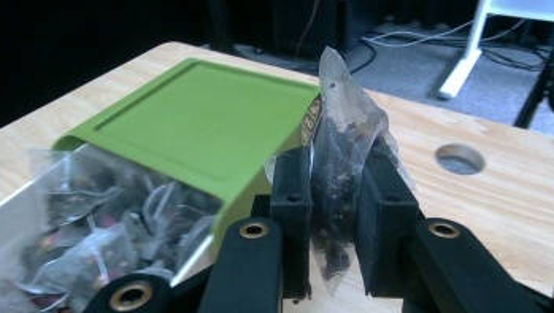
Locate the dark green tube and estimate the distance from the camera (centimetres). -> not in view
Can you tell how far pixel (535,197) is from the camera (centimetres)? -> 31.1
Depth of pixel (426,310) from the viewer (centimetres)? -> 6.9
Where in the image can you see the green lid? -> (197,127)
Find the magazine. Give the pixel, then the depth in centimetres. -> no magazine visible
